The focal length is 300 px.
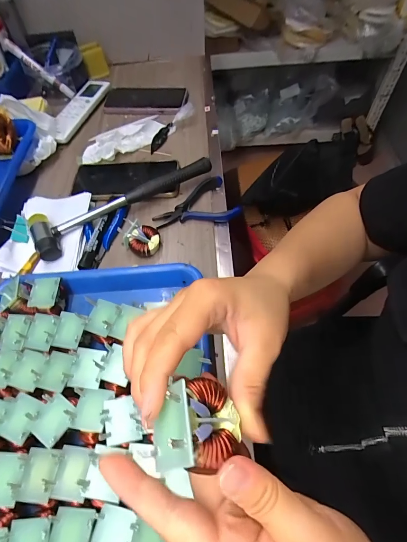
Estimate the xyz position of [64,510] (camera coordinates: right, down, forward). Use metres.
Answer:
(-0.107, 0.184, 0.219)

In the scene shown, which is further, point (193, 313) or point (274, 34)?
point (274, 34)

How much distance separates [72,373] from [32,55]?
2.313 feet

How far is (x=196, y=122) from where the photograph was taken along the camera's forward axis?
0.539 meters

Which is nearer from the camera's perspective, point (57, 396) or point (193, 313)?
point (193, 313)

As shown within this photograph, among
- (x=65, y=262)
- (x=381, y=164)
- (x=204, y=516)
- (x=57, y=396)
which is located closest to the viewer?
(x=204, y=516)

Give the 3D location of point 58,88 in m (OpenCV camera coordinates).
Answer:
(-0.296, -0.369, 0.602)

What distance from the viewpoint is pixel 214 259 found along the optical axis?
0.391 meters

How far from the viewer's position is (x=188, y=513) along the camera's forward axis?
131mm

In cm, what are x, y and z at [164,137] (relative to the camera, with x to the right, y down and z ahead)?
(-6.8, -22.9, 51.4)

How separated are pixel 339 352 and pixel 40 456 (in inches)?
15.45

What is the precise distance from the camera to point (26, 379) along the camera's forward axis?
0.883 feet

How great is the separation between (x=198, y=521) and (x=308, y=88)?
1.602 meters

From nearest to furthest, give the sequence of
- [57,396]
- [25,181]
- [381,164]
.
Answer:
[57,396] < [25,181] < [381,164]

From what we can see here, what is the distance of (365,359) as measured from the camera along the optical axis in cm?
41.6

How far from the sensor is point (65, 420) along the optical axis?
9.82 inches

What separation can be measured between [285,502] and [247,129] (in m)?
1.502

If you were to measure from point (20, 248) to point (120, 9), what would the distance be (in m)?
0.605

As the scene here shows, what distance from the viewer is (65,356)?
28.3 centimetres

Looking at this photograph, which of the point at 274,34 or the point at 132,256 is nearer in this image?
the point at 132,256

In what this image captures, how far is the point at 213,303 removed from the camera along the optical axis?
16.8 cm

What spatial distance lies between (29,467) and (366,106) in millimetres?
1730

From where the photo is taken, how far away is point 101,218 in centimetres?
41.1
